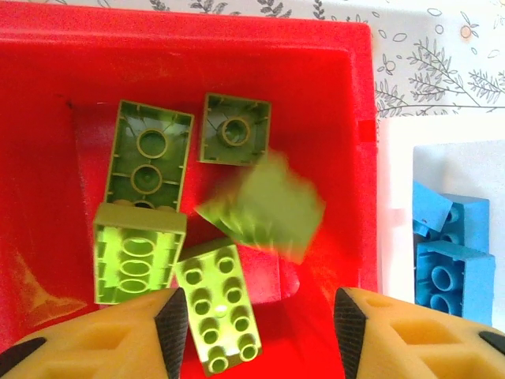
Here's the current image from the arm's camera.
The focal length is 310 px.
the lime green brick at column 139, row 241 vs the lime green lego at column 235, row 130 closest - the lime green brick
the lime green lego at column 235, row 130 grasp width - 3.0 cm
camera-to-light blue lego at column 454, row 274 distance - 15.9 cm
